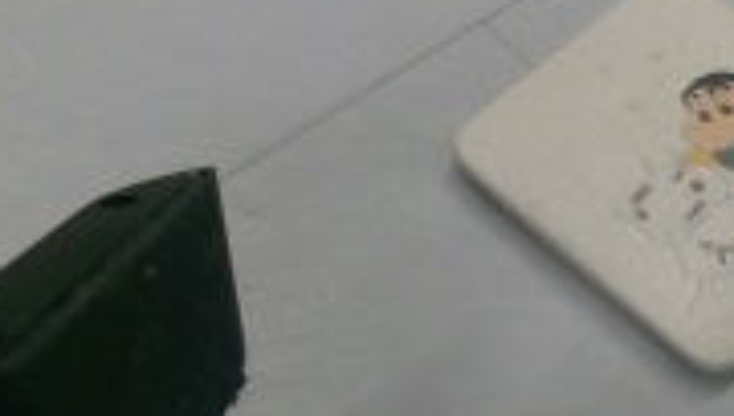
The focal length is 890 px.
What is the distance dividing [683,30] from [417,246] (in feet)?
0.196

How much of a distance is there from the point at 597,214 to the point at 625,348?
0.84 inches

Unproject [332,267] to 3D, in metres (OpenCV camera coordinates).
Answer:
(-0.005, 0.009, 0.141)

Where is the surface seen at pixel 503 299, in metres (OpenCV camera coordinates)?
(0.021, 0.014, 0.133)

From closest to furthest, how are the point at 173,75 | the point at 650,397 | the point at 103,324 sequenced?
the point at 103,324, the point at 650,397, the point at 173,75

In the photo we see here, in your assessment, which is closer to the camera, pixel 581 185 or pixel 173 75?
pixel 581 185

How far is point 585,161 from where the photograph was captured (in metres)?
0.138

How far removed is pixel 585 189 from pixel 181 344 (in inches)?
2.78

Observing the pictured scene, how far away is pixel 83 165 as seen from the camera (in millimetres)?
157

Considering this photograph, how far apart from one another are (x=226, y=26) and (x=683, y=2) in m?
0.081

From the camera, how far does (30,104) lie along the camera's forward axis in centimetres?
16.6

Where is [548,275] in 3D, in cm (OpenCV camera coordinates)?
(2.8, 1.0, 13.4)

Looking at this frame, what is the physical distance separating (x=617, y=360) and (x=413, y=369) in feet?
0.099

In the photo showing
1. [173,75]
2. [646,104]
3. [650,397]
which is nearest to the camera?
[650,397]

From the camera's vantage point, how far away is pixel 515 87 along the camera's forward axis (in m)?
0.148

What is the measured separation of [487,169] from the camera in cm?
14.1

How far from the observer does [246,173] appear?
0.499 feet

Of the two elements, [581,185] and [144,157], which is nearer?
[581,185]

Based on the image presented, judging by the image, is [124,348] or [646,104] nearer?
[124,348]

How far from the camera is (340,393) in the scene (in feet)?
0.423

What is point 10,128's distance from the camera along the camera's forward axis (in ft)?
0.535

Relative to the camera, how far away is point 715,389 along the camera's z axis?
121 millimetres
